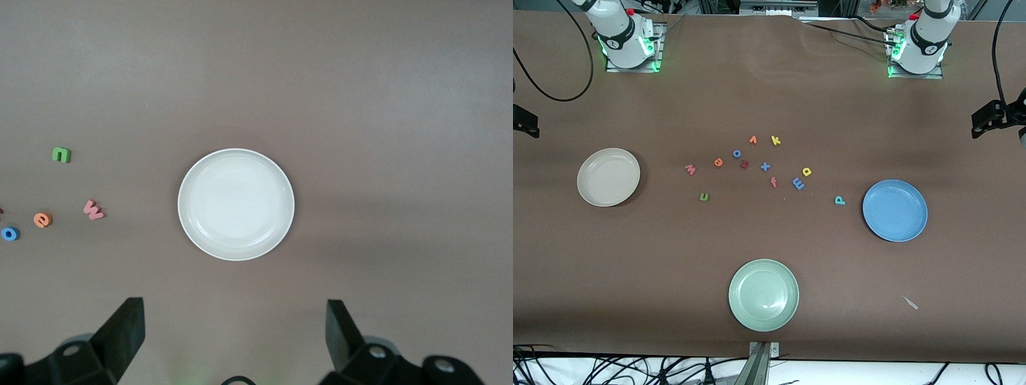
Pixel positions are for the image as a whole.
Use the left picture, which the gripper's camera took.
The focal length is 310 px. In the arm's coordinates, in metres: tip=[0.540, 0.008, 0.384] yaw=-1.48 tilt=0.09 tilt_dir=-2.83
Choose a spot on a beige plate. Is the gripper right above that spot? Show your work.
Beige plate: pixel (236, 204)
Going straight down, the gripper lands at: (245, 182)
Gap right in the picture ≈ -0.018 m
Gap up in the picture ≈ -0.039 m
Picture right, in the arm's axes = (cos(yaw), sin(yaw)) = (cos(-1.48), sin(-1.48)) = (0.091, -0.996)
Picture up, in the arm's axes = (-sin(yaw), cos(yaw)) = (0.996, 0.091)
Move = gap right * picture right + gap up * picture up = -0.018 * (0.091, -0.996) + (-0.039) * (0.996, 0.091) = (-0.040, 0.014) m
Target = tip + move = (0.540, 0.008) + (-0.040, 0.014) = (0.500, 0.022) m
Distance to move = sqrt((-0.040)^2 + 0.014^2) = 0.042 m
Lined up (within 0.02 m)? 0.042 >= 0.02, so no
